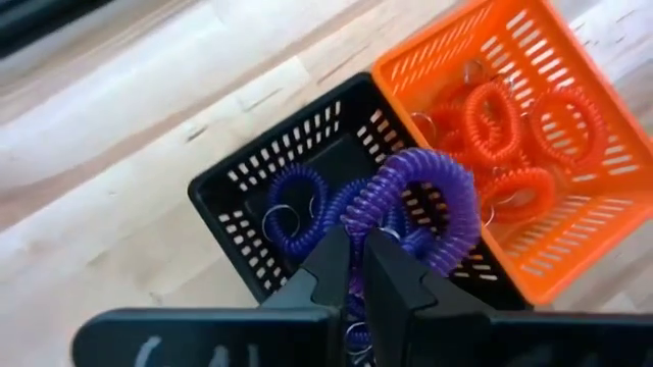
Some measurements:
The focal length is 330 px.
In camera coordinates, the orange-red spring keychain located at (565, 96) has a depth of 198 mm.
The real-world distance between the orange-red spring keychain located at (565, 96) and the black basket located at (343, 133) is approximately 137 mm.
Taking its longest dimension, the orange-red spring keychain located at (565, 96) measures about 54 mm.
